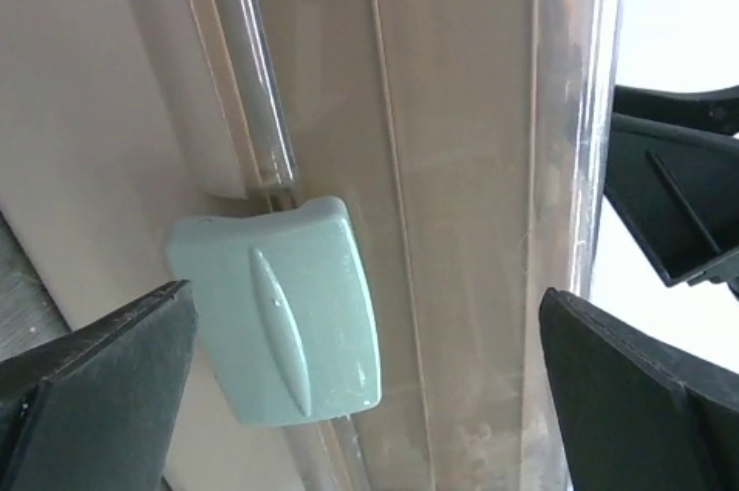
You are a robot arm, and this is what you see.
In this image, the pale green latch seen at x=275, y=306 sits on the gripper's left.
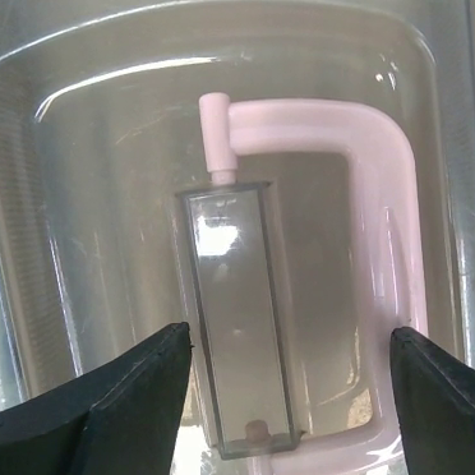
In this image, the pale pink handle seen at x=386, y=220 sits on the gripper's right.
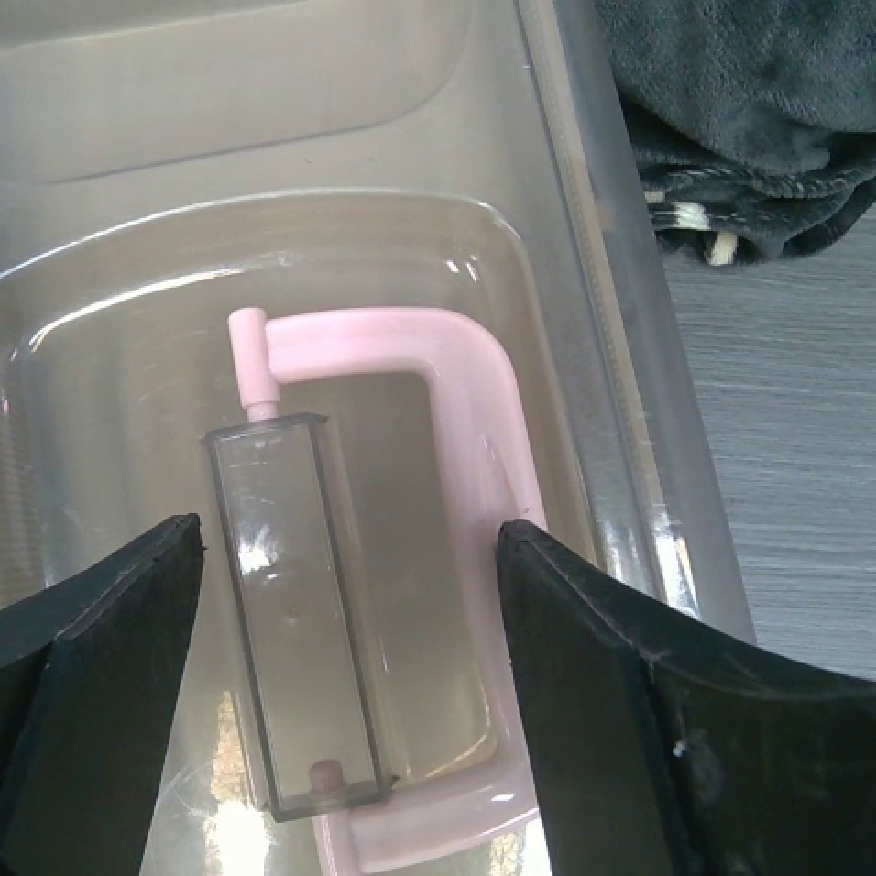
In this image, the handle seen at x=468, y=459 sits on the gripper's right.
